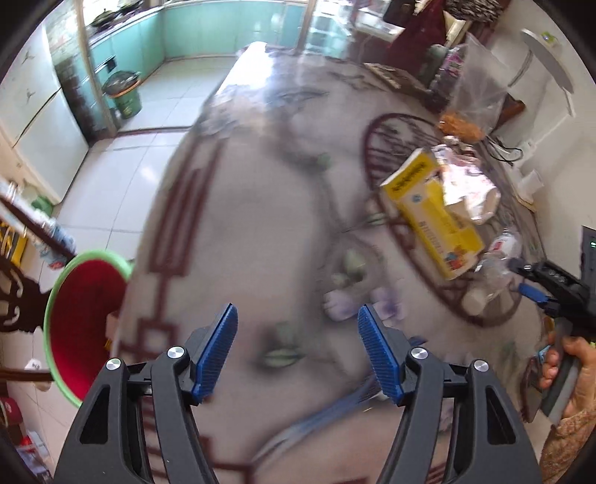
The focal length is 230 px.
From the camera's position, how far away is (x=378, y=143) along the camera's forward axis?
30.9 cm

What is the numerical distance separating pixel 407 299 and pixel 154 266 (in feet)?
0.838

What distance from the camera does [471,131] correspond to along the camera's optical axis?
37.3 centimetres

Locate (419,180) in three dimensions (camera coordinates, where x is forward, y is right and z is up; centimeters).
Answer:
(23.4, 14.3, 8.3)

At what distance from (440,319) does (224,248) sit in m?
0.247

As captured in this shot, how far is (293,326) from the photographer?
19.0 centimetres

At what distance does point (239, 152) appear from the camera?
249 mm

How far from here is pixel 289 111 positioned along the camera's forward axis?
0.297 metres

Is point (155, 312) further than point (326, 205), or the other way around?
point (326, 205)

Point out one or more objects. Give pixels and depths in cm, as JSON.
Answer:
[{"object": "yellow box", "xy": [432, 212], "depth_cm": 23.3}]

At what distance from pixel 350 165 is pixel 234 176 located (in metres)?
0.145

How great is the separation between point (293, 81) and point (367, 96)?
0.152 m

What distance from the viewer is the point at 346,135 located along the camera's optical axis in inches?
11.78

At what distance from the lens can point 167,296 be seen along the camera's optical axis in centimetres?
17.7

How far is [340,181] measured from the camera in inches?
10.23

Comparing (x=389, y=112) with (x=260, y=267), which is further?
(x=389, y=112)

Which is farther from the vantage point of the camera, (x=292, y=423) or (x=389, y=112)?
(x=389, y=112)

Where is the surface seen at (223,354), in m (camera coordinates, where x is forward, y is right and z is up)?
(0.089, -0.033, -0.045)
